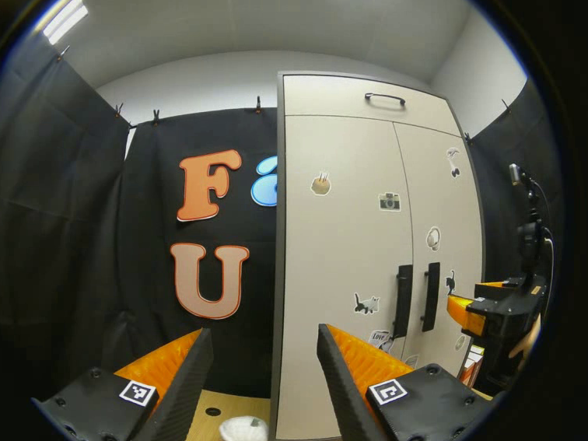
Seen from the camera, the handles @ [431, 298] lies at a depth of 452 mm.
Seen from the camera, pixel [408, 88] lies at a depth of 536 mm.
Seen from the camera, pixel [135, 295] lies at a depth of 975 mm.
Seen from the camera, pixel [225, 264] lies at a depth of 953 mm.
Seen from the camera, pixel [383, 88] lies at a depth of 521 mm.
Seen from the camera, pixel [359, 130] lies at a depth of 498 mm.
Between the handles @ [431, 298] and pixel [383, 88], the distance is 571 mm.
